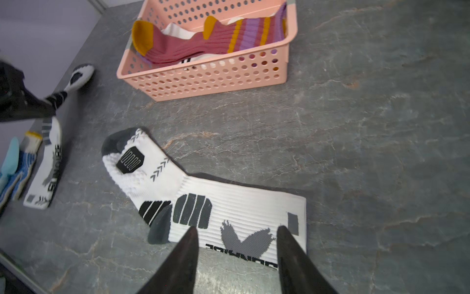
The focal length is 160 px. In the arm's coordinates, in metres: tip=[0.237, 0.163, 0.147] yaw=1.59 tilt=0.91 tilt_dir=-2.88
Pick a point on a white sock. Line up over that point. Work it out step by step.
White sock: pixel (237, 215)
Where the gripper would land: (267, 228)
Error right in the picture ≈ -0.040 m
Error up in the picture ≈ 0.014 m
Picture right, in the arm's axes = (cos(yaw), sin(yaw)) = (cos(1.59), sin(1.59)) = (-0.019, 1.000)
Picture up, in the arm's axes = (-sin(yaw), cos(yaw)) = (-1.000, -0.019)
Move = error right * picture right + error up * picture up = -0.040 * (-0.019, 1.000) + 0.014 * (-1.000, -0.019) = (-0.013, -0.040) m
New position = tip + move = (0.237, 0.163) + (-0.013, -0.040) = (0.224, 0.123) m
Length of the move = sqrt((-0.013)^2 + (-0.040)^2) = 0.042 m
Already lined up (within 0.02 m)? 0.042 >= 0.02, so no
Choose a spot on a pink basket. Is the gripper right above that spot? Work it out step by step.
Pink basket: pixel (253, 67)
Where the gripper would land: (267, 228)
Error right in the picture ≈ 0.002 m
Error up in the picture ≈ 0.200 m
Picture right, in the arm's axes = (cos(yaw), sin(yaw)) = (cos(1.59), sin(1.59)) = (-0.019, 1.000)
Picture up, in the arm's axes = (-sin(yaw), cos(yaw)) = (-1.000, -0.019)
Move = error right * picture right + error up * picture up = 0.002 * (-0.019, 1.000) + 0.200 * (-1.000, -0.019) = (-0.200, -0.002) m
New position = tip + move = (0.237, 0.163) + (-0.200, -0.002) = (0.037, 0.161) m
Length of the move = sqrt((-0.200)^2 + (-0.002)^2) = 0.200 m
Lined up (within 0.02 m)? 0.200 >= 0.02, so no
